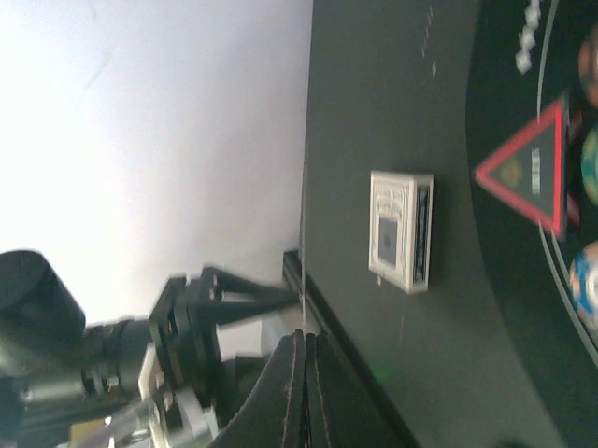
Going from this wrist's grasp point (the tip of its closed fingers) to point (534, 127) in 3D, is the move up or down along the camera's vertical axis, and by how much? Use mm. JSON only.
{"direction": "up", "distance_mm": 82}

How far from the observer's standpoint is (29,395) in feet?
0.80

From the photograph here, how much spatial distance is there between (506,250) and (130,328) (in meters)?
0.26

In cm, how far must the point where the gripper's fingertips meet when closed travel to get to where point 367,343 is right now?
33.6

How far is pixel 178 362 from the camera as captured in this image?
247 mm

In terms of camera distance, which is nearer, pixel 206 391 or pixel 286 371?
pixel 286 371

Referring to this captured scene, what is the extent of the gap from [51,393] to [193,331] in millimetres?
107

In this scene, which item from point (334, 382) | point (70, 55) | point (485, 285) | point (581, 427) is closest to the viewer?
point (334, 382)

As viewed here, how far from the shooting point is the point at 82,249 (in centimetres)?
61.3

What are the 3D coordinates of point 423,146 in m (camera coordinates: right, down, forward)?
(0.100, -0.062, 0.283)

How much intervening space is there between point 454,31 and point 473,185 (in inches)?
4.11

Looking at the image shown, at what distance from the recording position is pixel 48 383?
24.4cm

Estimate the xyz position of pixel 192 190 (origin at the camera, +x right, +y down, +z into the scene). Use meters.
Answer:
(-0.172, -0.057, 0.609)

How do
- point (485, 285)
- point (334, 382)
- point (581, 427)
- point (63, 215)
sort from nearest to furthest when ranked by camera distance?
1. point (334, 382)
2. point (581, 427)
3. point (485, 285)
4. point (63, 215)

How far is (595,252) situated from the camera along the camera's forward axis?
6.27 inches

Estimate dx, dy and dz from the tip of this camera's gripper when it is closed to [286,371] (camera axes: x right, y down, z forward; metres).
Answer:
(-0.004, -0.005, -0.026)

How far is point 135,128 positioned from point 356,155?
0.34 meters

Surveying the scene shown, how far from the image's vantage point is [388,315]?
1.174 ft

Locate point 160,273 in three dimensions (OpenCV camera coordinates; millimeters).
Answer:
(-248, 88, 671)

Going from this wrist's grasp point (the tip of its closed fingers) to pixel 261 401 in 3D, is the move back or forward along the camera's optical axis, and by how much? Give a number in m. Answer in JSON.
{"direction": "back", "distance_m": 0.036}

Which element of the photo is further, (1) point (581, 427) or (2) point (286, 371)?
(1) point (581, 427)

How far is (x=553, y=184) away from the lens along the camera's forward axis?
174mm

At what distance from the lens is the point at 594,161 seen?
152 mm

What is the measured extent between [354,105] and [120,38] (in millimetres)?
338

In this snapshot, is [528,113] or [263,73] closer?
[528,113]

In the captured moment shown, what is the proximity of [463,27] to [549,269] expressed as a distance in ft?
0.52

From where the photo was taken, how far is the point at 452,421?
0.915 ft
